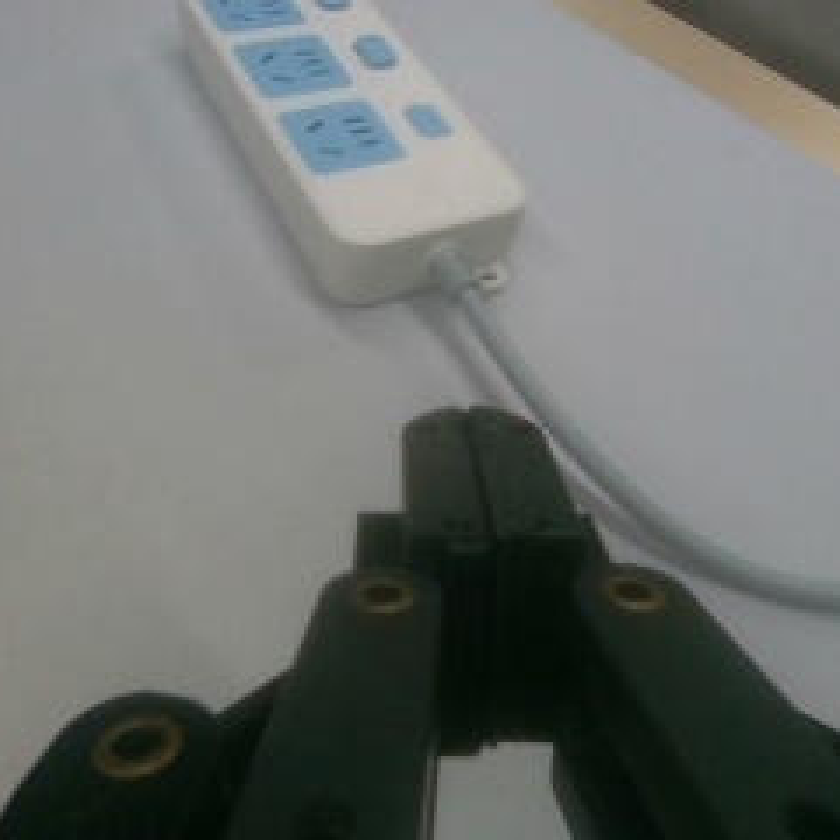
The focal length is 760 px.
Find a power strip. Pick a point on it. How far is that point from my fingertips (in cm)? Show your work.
Where the fingertips would meet: pixel (457, 464), depth: about 11.2 cm
Power strip: pixel (390, 183), depth: about 24.3 cm
Forward = object depth - fingertip depth = 24.3 - 11.2 = 13.1 cm
Right of the fingertips: about -1.1 cm
Down from the fingertips: about -8.2 cm
Total distance = sqrt(forward^2 + right^2 + down^2) = sqrt(13.1^2 + (-1.1)^2 + (-8.2)^2) = 15.5 cm
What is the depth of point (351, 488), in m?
0.21
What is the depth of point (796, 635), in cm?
20.7
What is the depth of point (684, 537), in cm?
21.1
